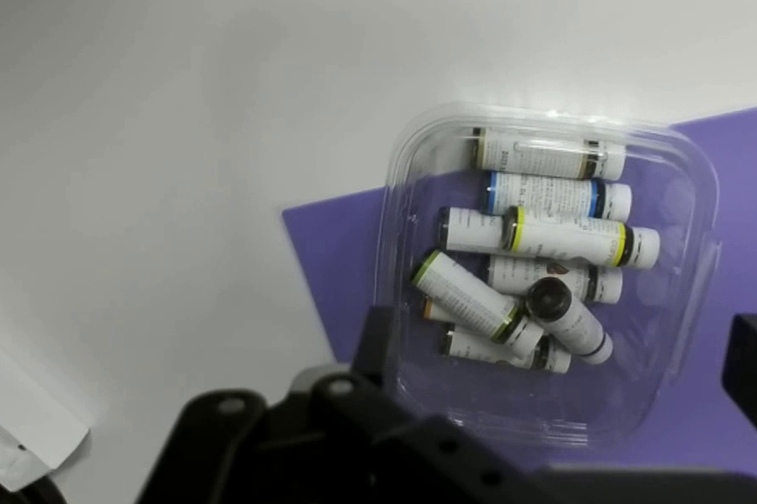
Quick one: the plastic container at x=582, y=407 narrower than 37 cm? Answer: yes
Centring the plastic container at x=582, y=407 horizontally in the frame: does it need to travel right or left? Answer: left
